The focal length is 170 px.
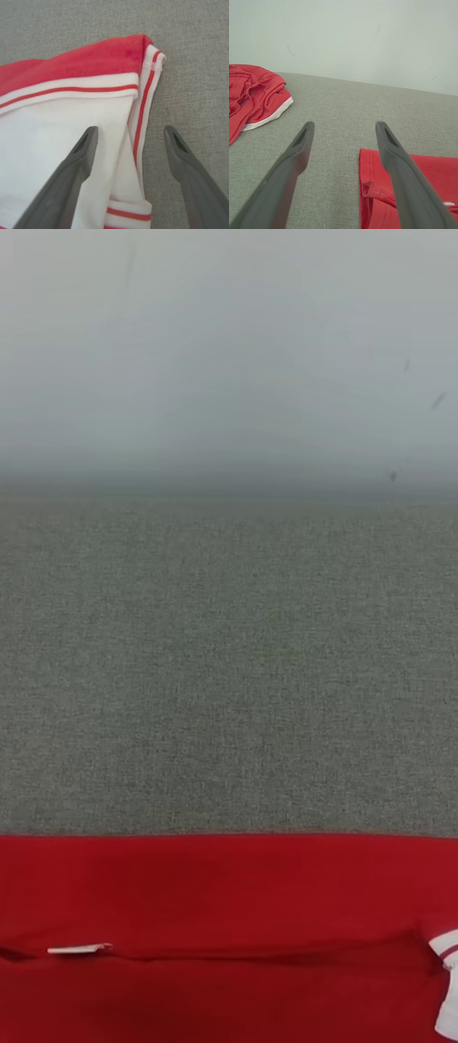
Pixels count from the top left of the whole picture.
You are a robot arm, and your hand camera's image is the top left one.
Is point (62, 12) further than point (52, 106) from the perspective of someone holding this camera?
Yes

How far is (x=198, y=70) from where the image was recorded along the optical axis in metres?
0.114

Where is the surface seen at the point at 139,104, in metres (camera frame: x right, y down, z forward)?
(0.018, -0.007, 0.112)

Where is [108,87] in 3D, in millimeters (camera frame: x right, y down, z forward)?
(-4, -17, 109)

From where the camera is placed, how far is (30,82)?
0.123m

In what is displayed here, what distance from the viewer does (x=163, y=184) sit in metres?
0.106

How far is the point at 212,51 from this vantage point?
0.377 ft

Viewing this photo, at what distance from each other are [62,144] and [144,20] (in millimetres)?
121

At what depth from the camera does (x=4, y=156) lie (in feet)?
0.403

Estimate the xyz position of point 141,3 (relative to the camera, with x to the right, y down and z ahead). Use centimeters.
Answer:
(2.4, -10.2, 14.7)

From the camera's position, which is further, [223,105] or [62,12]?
[62,12]

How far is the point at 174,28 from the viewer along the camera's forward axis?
0.129m

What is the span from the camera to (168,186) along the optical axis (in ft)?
0.344

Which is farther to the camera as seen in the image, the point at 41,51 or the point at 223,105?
the point at 41,51

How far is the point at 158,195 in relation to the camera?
0.106 metres

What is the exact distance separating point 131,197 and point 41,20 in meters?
0.187

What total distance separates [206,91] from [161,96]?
3.2cm

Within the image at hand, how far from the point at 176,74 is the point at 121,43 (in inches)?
1.80

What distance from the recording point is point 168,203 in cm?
10.3

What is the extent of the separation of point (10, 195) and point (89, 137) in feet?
0.242

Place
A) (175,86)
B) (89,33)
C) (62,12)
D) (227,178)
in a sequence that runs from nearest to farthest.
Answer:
(227,178) → (175,86) → (89,33) → (62,12)

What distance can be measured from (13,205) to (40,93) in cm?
7.8

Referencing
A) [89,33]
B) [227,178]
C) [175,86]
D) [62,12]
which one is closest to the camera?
[227,178]
